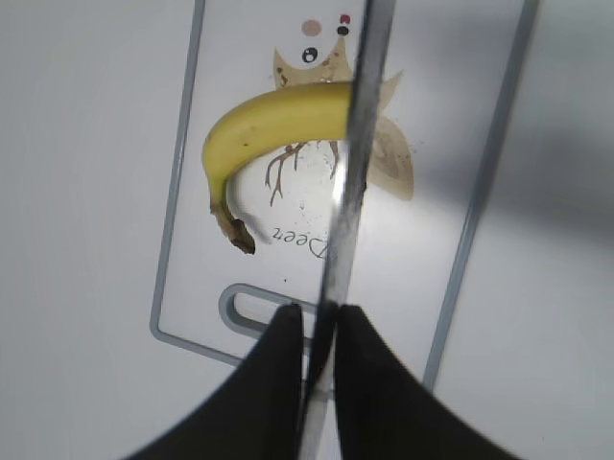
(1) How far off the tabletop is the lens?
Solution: The camera is at 32.6 cm.
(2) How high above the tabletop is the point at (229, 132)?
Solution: Its height is 3.4 cm.
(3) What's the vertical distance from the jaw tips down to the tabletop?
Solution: The tips are 21.7 cm up.
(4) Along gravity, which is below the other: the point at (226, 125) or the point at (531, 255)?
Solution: It's the point at (531, 255).
